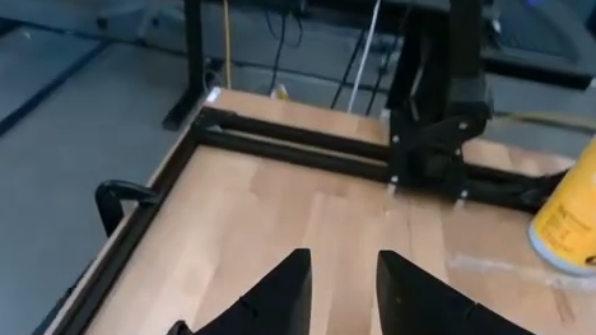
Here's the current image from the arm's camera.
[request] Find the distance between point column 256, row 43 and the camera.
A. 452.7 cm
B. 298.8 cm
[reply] B
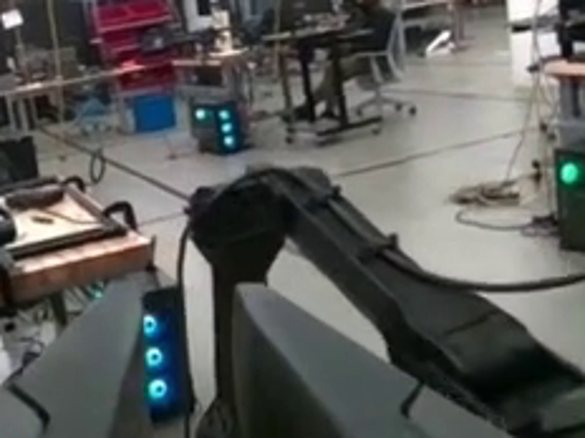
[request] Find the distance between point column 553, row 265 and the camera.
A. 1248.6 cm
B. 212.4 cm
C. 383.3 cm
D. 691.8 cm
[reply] C
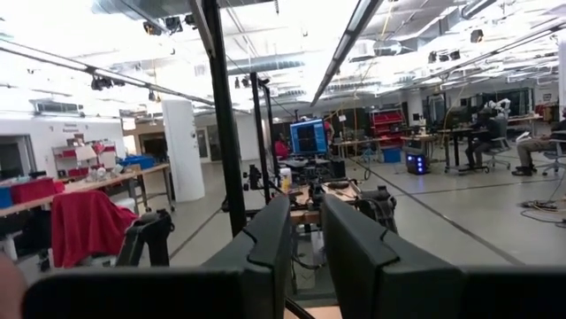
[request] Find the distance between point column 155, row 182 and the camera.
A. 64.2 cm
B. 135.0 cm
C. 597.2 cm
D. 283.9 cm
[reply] C
